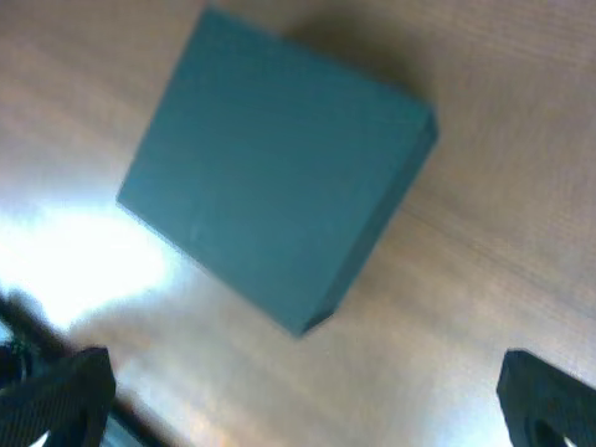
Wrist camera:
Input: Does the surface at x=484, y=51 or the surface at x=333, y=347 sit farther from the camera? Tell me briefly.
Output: The farther one is the surface at x=333, y=347.
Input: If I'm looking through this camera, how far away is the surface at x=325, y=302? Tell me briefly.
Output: It's roughly 0.300 m from the lens.
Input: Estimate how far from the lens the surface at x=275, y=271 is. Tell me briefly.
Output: Estimated at 0.294 m.
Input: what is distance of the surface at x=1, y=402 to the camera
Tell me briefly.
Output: That's 0.067 m.
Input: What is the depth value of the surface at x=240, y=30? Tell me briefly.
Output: That's 0.306 m.
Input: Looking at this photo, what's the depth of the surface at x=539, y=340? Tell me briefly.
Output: Roughly 0.301 m from the viewpoint.
